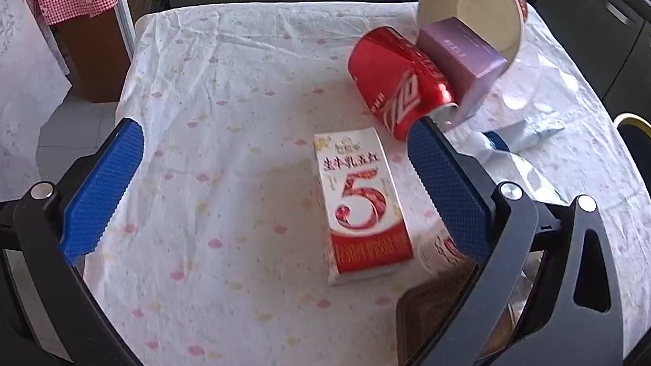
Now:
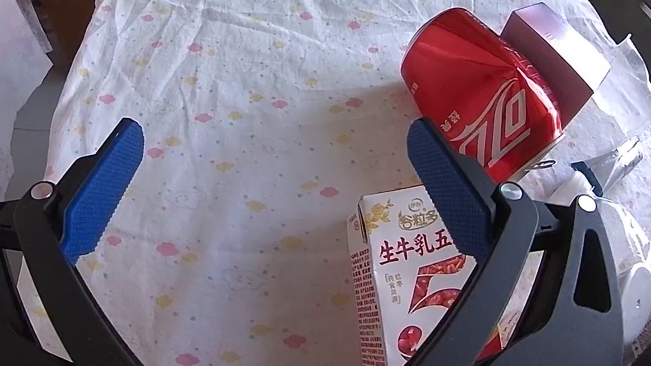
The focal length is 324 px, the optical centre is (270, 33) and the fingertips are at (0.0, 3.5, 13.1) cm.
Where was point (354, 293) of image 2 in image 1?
[317, 199]
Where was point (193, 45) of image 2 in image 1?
[212, 58]
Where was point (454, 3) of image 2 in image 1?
[398, 22]
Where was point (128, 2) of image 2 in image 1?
[163, 31]
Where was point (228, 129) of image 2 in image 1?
[237, 107]
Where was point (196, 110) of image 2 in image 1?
[217, 98]
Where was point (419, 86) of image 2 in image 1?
[359, 78]
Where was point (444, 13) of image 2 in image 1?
[372, 32]
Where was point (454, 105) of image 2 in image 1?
[380, 89]
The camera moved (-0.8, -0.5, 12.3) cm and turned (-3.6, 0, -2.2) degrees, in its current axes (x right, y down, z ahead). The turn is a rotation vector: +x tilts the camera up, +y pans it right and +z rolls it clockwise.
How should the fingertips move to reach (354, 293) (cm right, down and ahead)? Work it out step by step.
Same point in image 1: (317, 199)
Lens distortion: too large to triangulate
Depth ≈ 11.3 cm
Right of the camera ≈ 4.0 cm
Down from the camera ≈ 12.3 cm
Offset = (right, down, depth) - fingertips = (4.0, 12.3, 11.3) - (0.0, 3.5, 13.1) = (4.0, 8.8, -1.8) cm
Would the fingertips close on that exact spot? no
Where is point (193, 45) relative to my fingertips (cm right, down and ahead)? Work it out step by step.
Same point in image 1: (212, 58)
Lens distortion: small
With the camera's turn undone = (212, 58) rotated by (3.6, 0, 2.2) degrees = (212, 35)
Shift in x = 212 - 193 = 19 px
Pixels from centre = 212 - 270 = -58 px
Depth = (focal length · move right - pixels from centre · move ahead) / shift = (324 · (-0.8) - (-58) · 12.3) / 19 = (-259.2 - (-713.4)) / 19 = 454.2 / 19 = 23.9 cm
Right of the camera = (x - centre x) · depth / focal length = (193 - 270) · 23.9 / 324 = -5.7 cm
Down from the camera = (y - centre y) · depth / focal length = (45 - 33) · 23.9 / 324 = 0.9 cm
Offset = (right, down, depth) - fingertips = (-5.7, 0.9, 23.9) - (0.0, 3.5, 13.1) = (-5.7, -2.6, 10.8) cm
Would the fingertips close on that exact spot? no
